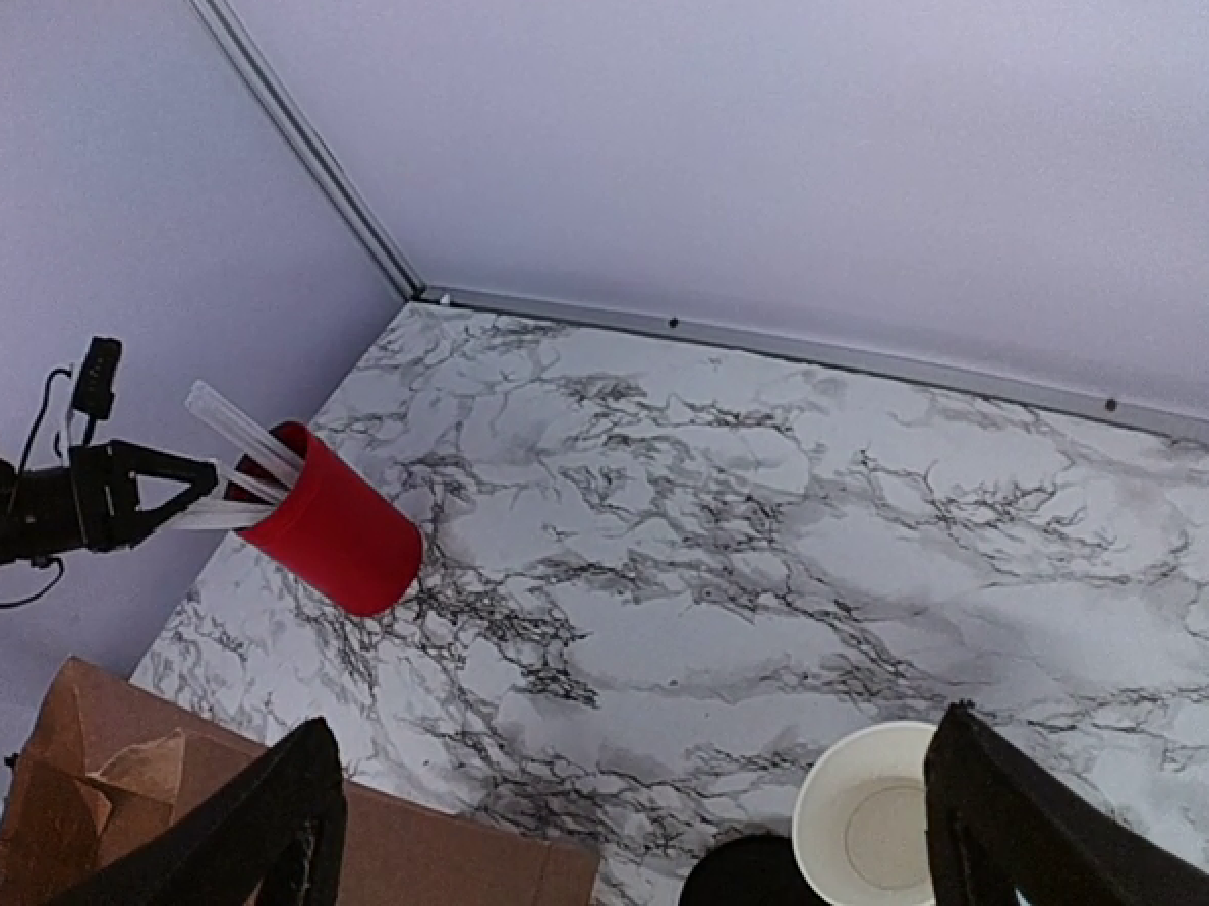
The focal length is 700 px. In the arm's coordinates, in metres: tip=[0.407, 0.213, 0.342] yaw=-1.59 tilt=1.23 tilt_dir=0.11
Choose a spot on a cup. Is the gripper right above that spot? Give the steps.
Cup: pixel (859, 809)
Spot straight below the gripper: (821, 870)
Gap right in the image ≈ 0.018 m
Gap up in the image ≈ 0.029 m
Image right, in the arm's axes = (cos(yaw), sin(yaw)) = (cos(-1.59), sin(-1.59)) = (-0.019, -1.000)
Image up, in the arm's axes = (-sin(yaw), cos(yaw)) = (1.000, -0.019)
Move = gap right × image right + gap up × image up = 0.018 × (-0.019, -1.000) + 0.029 × (1.000, -0.019) = (0.029, -0.019) m
Goal = tip + move = (0.407, 0.213) + (0.029, -0.019) = (0.436, 0.194) m
Distance to move = √(0.029² + (-0.019)²) = 0.035 m
Lined up (within 0.02 m)? 0.035 ≥ 0.02, so no
